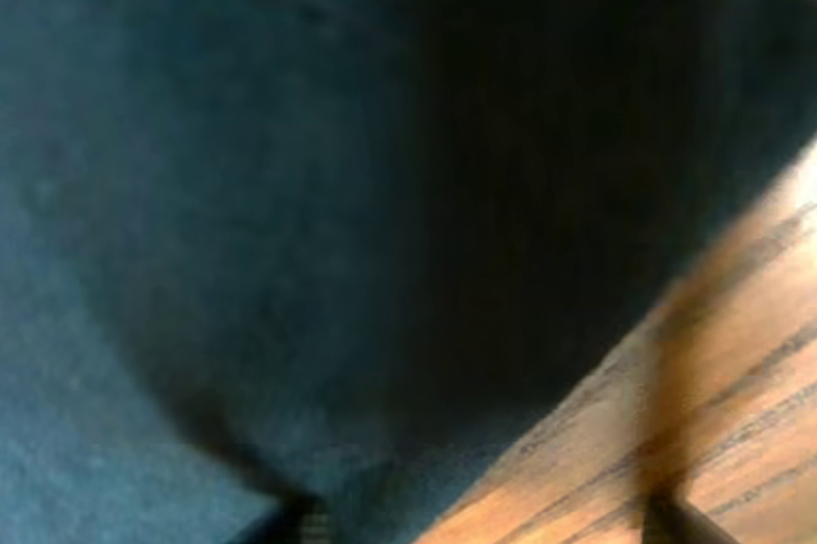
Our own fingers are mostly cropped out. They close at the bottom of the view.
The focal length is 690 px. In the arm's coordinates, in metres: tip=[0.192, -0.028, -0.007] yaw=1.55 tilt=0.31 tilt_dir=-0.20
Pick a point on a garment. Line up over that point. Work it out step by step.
Garment: at (278, 165)
Going straight down, the gripper lands at: (482, 511)
Error right in the picture ~ -0.017 m
Error up in the picture ~ 0.056 m
Picture right, in the arm's axes = (cos(yaw), sin(yaw)) = (cos(1.55), sin(1.55)) = (0.021, 1.000)
Picture up, in the arm's axes = (-sin(yaw), cos(yaw)) = (-1.000, 0.021)
Move = error right * picture right + error up * picture up = -0.017 * (0.021, 1.000) + 0.056 * (-1.000, 0.021) = (-0.056, -0.016) m
Goal = tip + move = (0.192, -0.028) + (-0.056, -0.016) = (0.136, -0.044) m
Distance to move = sqrt((-0.056)**2 + (-0.016)**2) = 0.058 m
Lined up before moving (within 0.02 m)? 0.058 >= 0.02, so no
